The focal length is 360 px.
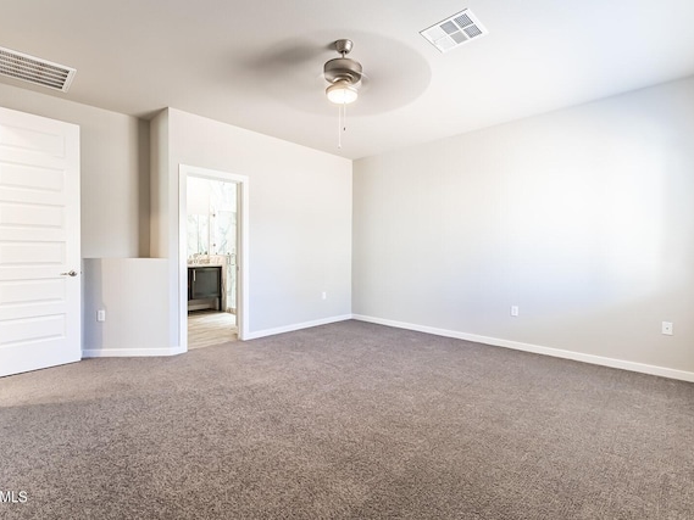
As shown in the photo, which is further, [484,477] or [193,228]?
[193,228]

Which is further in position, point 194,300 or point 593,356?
point 194,300

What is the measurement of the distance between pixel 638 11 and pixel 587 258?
7.46 ft

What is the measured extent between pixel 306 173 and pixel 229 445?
13.4ft

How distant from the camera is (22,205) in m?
3.22

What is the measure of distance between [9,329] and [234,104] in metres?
3.01

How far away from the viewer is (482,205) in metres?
4.64

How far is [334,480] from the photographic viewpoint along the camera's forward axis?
5.95 feet

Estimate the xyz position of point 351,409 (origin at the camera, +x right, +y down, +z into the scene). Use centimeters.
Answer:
(3, 109, 263)

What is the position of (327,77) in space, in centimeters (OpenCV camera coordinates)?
(-16, -145, 285)

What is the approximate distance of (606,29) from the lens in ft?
8.50

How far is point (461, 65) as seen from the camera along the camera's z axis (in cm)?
302

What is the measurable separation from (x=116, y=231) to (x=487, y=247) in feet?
14.5

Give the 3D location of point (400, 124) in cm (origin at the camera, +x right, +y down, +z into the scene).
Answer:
(64, -164, 441)

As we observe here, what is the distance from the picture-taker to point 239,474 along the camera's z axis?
184 centimetres

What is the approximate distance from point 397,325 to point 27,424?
4313mm

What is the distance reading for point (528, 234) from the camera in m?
4.30

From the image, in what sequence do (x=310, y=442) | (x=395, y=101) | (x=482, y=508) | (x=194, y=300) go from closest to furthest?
(x=482, y=508) → (x=310, y=442) → (x=395, y=101) → (x=194, y=300)

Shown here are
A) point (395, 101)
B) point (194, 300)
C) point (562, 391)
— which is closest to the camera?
point (562, 391)

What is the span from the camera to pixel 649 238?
3.54 meters

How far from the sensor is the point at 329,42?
2661 mm

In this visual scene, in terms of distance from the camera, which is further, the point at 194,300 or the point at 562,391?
the point at 194,300

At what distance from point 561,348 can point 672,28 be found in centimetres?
298
